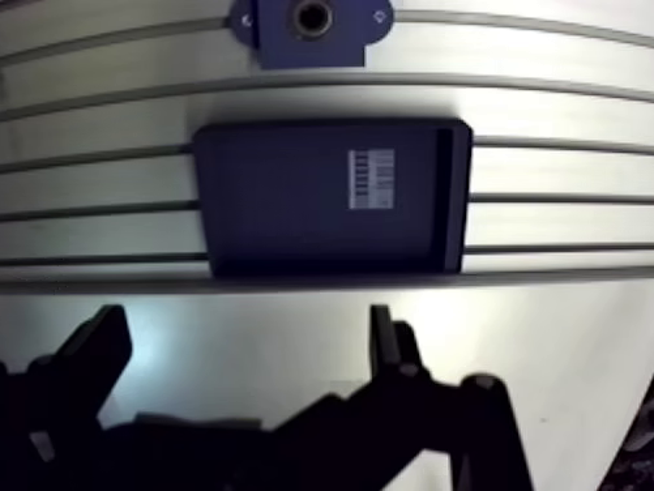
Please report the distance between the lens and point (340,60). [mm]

337 mm

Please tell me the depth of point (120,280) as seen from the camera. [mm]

452 mm

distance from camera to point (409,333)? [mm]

149 mm

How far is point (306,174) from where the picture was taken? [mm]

398 mm

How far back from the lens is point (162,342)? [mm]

470 mm

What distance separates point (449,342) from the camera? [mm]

468 mm

